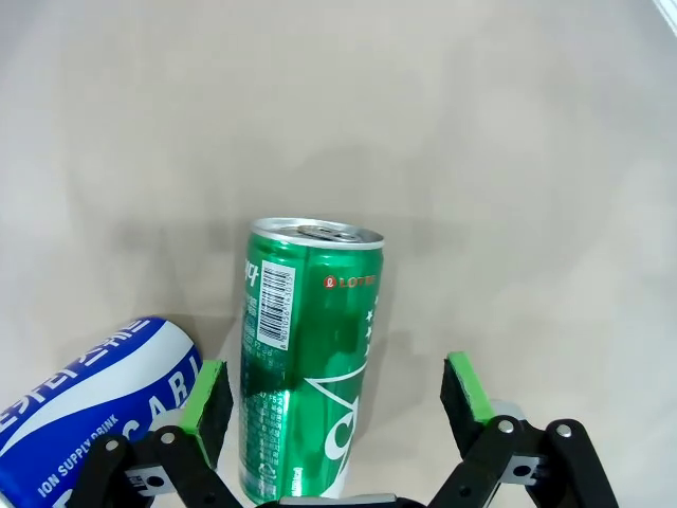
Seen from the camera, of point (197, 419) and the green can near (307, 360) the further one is the green can near (307, 360).
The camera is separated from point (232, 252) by 17 cm.
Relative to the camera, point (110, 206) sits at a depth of 17 cm.
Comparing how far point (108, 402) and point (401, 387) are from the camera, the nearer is point (108, 402).
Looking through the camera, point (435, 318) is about 17 cm away.
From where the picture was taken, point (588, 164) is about 15 cm away.
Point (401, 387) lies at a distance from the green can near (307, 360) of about 8 cm.
